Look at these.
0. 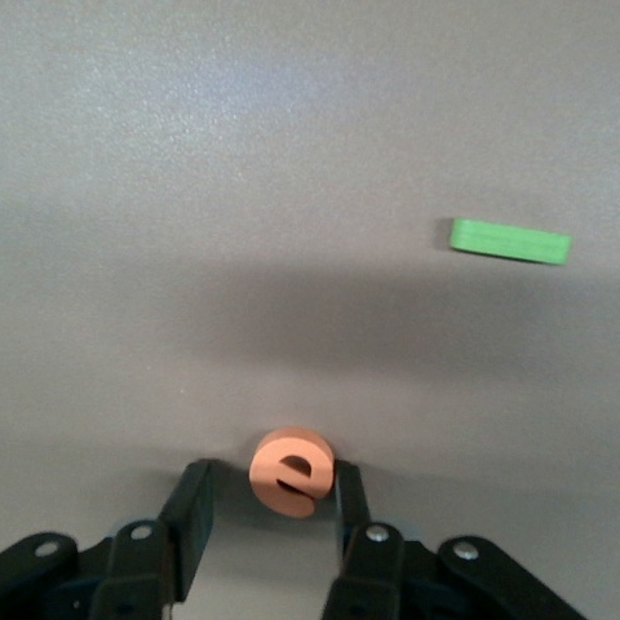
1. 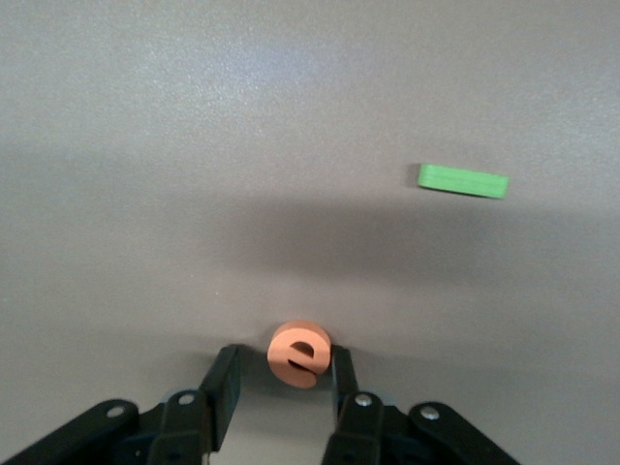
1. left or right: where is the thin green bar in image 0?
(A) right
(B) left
A
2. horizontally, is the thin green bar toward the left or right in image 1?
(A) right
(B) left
A
